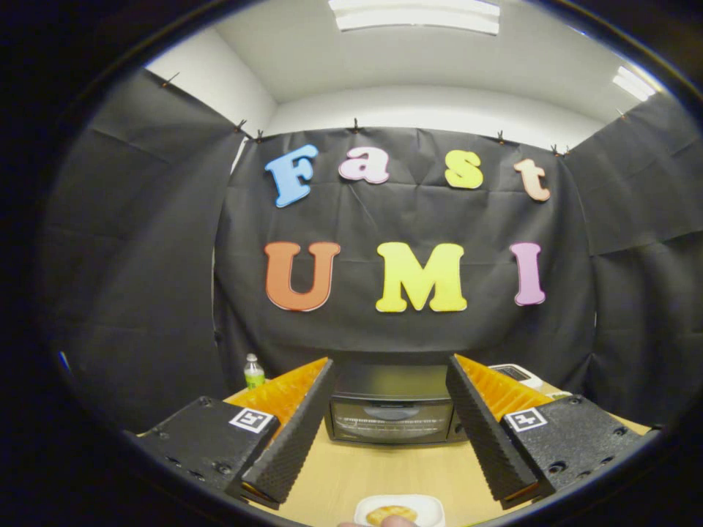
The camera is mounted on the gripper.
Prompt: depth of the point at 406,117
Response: around 1.266 m

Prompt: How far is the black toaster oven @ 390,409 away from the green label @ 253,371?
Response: around 0.385 m

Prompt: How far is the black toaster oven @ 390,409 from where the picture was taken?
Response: around 0.362 m

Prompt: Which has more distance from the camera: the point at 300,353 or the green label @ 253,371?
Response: the point at 300,353

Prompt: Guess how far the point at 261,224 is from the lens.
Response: around 0.939 m

